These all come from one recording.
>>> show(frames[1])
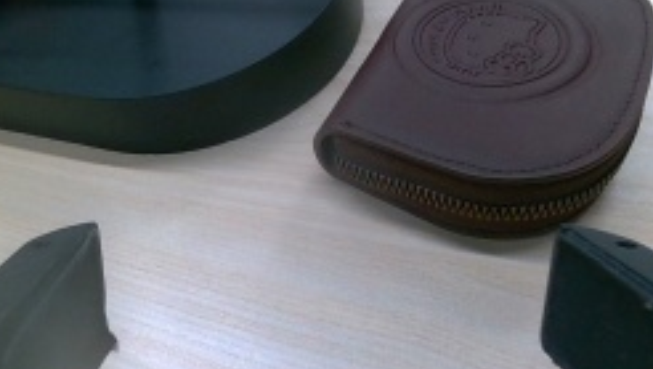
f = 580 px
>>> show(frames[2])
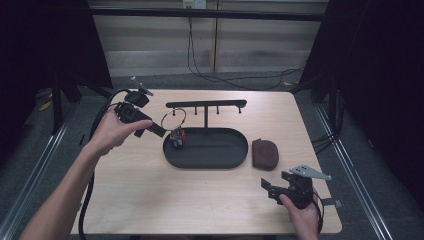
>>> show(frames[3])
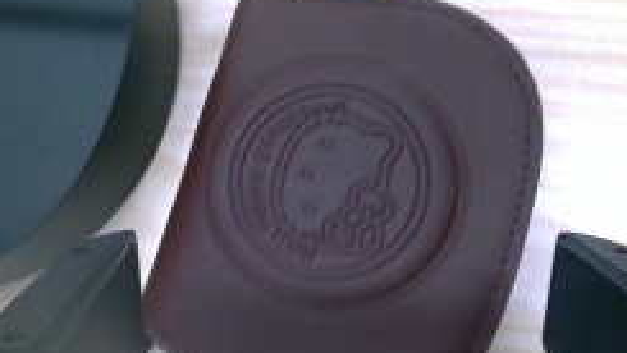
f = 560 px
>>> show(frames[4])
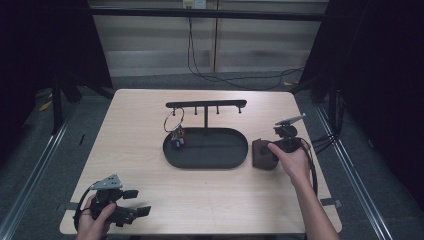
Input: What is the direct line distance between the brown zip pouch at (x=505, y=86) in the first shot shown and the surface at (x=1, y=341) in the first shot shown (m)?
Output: 0.156 m
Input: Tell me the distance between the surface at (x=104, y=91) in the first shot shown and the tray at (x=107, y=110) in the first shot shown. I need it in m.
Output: 0.048 m
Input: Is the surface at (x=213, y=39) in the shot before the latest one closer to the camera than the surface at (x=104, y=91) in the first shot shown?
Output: yes
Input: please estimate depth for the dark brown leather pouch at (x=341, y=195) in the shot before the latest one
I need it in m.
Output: 0.133 m
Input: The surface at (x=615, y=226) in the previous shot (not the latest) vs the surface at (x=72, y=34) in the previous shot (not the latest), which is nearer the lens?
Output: the surface at (x=615, y=226) in the previous shot (not the latest)
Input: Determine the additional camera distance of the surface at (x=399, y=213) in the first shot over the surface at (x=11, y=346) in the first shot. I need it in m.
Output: 0.125 m
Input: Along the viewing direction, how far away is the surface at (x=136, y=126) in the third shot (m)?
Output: 0.156 m
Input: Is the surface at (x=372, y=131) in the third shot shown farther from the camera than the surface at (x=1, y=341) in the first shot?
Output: yes
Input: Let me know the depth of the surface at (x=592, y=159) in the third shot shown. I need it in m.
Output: 0.153 m
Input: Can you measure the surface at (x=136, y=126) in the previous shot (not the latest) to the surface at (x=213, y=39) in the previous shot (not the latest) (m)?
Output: 0.038 m
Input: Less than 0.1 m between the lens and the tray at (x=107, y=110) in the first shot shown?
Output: no
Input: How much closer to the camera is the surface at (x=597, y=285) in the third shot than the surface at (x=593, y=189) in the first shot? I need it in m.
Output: 0.082 m
